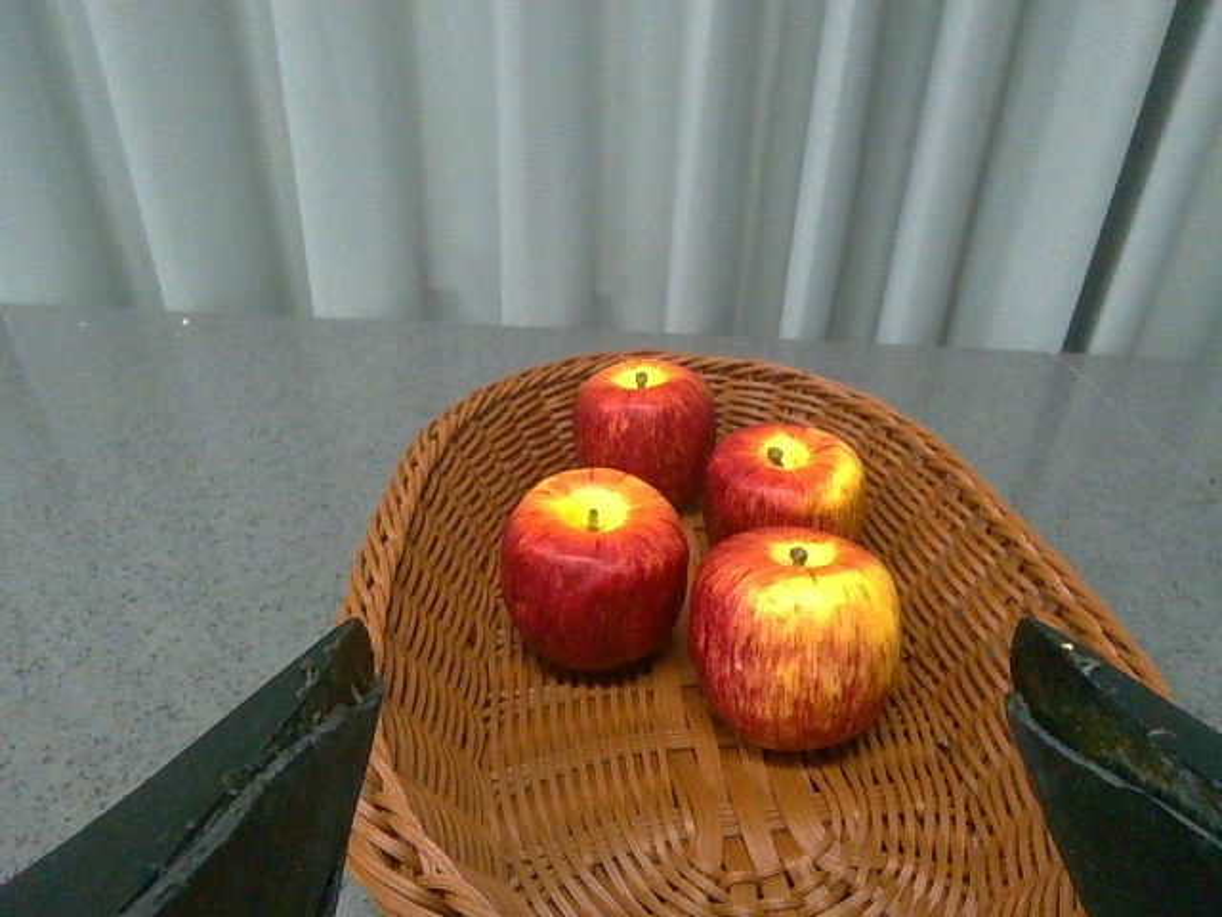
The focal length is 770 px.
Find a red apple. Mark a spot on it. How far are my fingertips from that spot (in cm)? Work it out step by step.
Where the fingertips would meet: pixel (677, 630), depth ≈ 10.2 cm
Red apple: pixel (774, 472), depth ≈ 30.6 cm
Forward = object depth - fingertip depth = 30.6 - 10.2 = 20.4 cm
Right of the fingertips ≈ 5.7 cm
Down from the fingertips ≈ -2.0 cm
Straight-line distance = √(forward² + right² + down²) = √(20.4² + 5.7² + (-2.0)²) = 21.3 cm
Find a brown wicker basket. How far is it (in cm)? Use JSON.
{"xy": [531, 788], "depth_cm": 24.1}
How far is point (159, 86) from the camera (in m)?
0.580
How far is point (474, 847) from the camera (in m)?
0.199
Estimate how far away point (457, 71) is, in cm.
59.7
